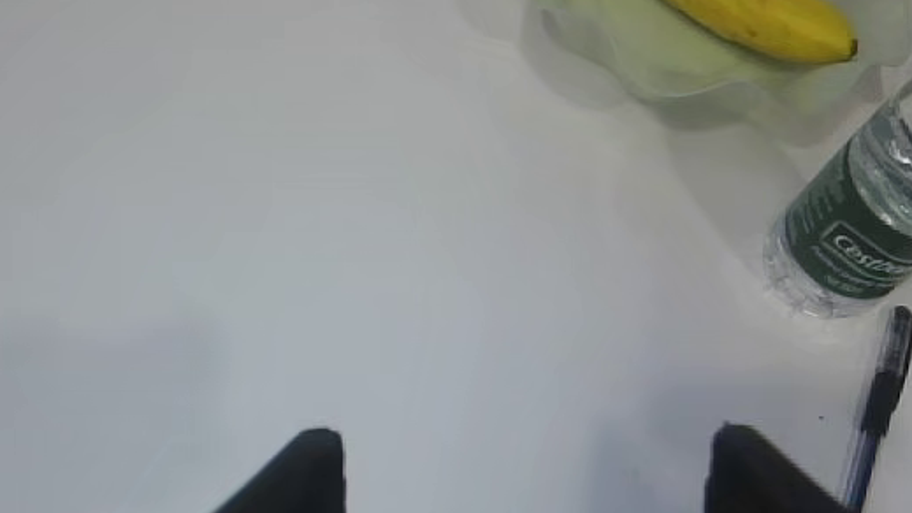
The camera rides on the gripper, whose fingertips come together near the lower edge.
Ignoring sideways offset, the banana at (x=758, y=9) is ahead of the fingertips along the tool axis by 36.6 cm.
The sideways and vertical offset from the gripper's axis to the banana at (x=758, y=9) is 12.3 cm right and 3.3 cm up.
